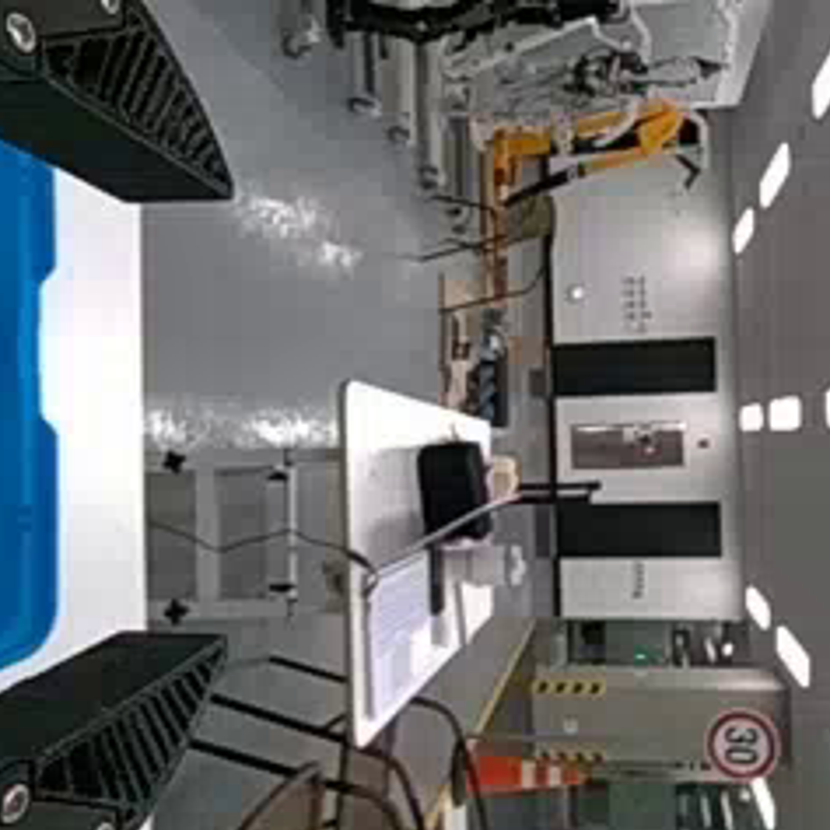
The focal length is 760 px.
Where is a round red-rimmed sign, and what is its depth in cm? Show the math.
Position in the image: (740, 747)
Edges: (709, 745), (779, 745)
Size in pixels = 779 - 709 = 70 px
Physical size: about 43.0 cm
Depth = focal length * physical size / size in pixels = 760 * 43.0 / 70 = 466.9 cm
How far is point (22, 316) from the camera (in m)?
0.395
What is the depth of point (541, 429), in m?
9.426
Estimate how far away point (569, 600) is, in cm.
940.9
